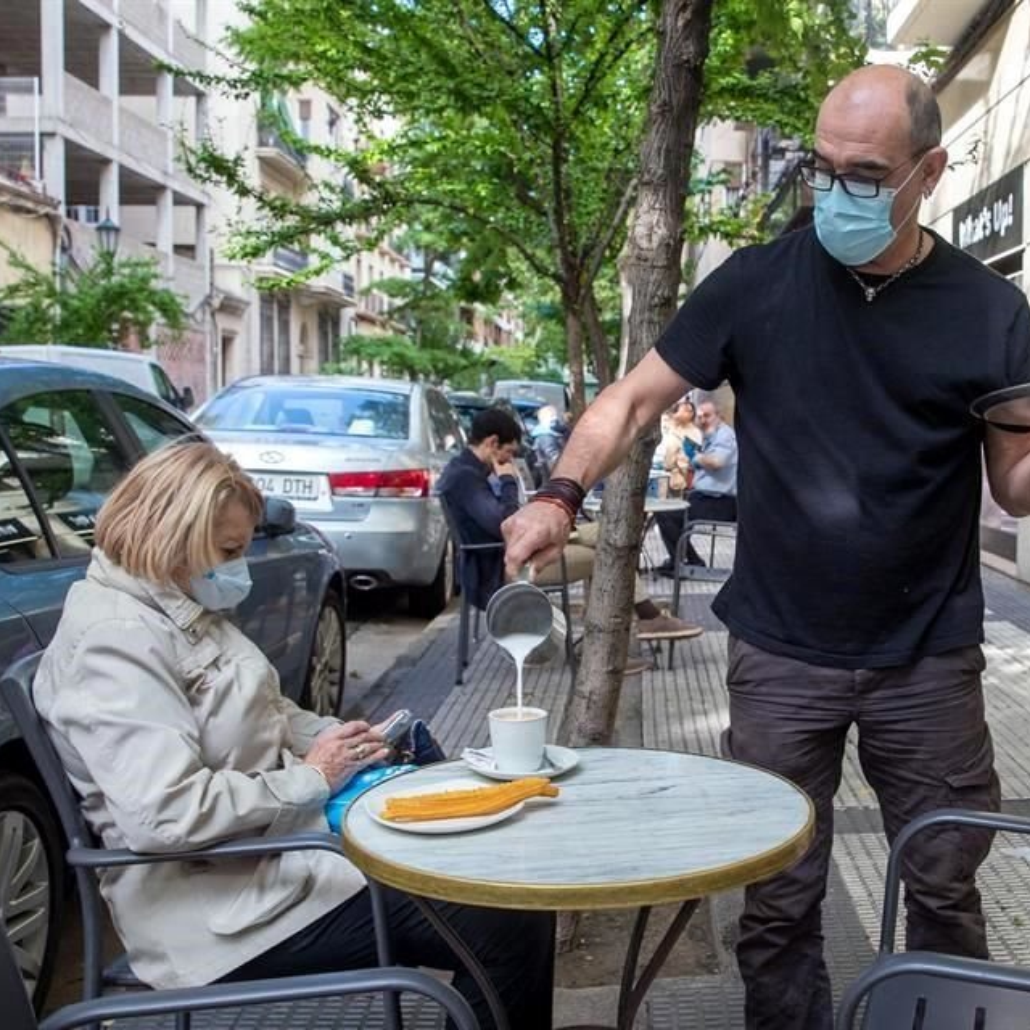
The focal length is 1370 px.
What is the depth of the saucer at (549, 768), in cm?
247.8
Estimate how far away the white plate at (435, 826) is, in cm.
214.6
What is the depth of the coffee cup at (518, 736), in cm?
238.3
